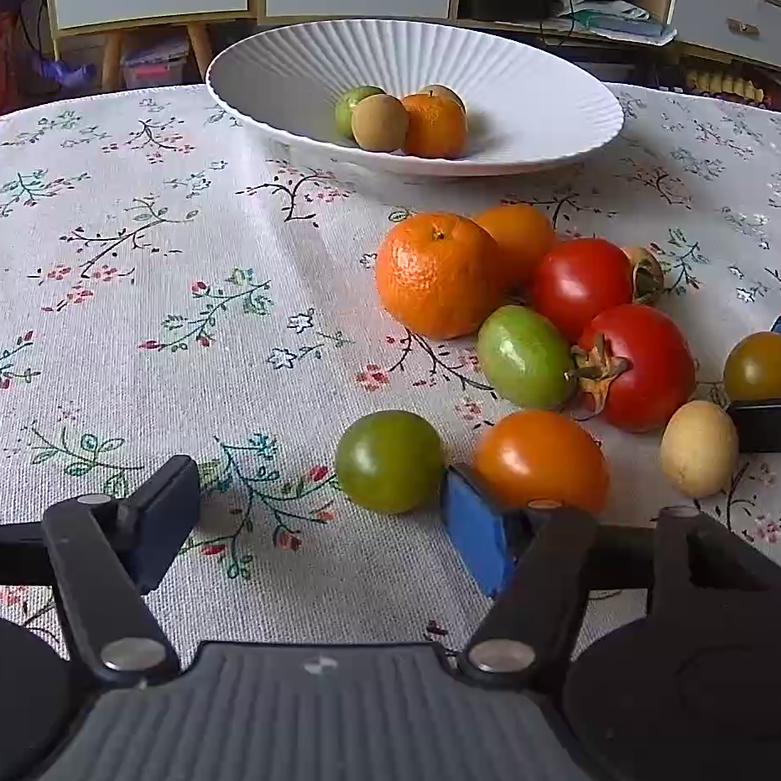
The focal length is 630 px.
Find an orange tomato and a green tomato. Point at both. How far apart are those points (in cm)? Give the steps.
Orange tomato: at (536, 453), depth ≈ 14.1 cm
Green tomato: at (387, 460), depth ≈ 14.4 cm
Difference across the image ≈ 3.6 cm
Depth difference = 14.4 - 14.1 = 0.3 cm
Straight-line distance = sqrt(difference across the image^2 + depth difference^2) = sqrt(3.6^2 + 0.3^2) = 3.6 cm
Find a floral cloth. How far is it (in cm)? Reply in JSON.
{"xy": [121, 283], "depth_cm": 22.5}
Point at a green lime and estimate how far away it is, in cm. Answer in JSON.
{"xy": [349, 97], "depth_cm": 28.5}
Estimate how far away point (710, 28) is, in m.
1.129
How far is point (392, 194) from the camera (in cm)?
26.8
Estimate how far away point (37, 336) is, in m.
0.202
